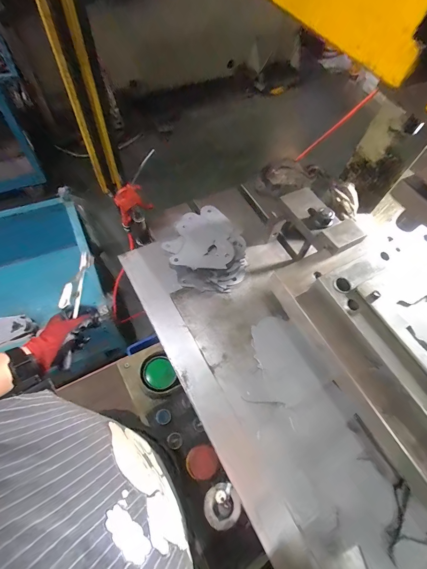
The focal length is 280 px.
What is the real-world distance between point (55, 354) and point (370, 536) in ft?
2.010

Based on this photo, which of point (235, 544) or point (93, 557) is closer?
point (93, 557)

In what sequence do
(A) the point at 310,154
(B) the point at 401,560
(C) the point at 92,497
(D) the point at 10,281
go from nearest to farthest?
(C) the point at 92,497
(B) the point at 401,560
(A) the point at 310,154
(D) the point at 10,281

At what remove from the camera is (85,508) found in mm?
219

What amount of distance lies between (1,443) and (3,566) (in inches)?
3.02

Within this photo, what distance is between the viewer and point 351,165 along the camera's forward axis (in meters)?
0.850

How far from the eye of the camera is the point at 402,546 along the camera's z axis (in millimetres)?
445

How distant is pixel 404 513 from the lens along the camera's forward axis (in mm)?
468

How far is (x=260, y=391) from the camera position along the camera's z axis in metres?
0.556

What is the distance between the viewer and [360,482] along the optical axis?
495mm

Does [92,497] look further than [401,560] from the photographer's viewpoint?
No

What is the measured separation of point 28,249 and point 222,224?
4.418 ft

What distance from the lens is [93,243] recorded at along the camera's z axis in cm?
180.6

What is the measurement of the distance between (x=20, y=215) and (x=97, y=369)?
0.842 metres

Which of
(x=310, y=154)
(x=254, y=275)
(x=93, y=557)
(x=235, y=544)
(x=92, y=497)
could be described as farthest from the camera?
(x=310, y=154)

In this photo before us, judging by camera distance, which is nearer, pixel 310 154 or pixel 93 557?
pixel 93 557

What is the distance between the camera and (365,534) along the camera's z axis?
45.7 cm

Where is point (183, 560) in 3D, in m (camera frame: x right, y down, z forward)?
(-0.027, 0.244, 0.247)

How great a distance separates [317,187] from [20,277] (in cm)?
164.9

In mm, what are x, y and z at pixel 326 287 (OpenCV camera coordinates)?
(183, 5, 455)

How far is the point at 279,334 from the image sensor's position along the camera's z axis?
0.605 meters

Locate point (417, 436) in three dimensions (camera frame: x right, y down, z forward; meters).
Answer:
(0.293, 0.219, 0.404)

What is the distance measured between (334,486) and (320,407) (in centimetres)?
12.8
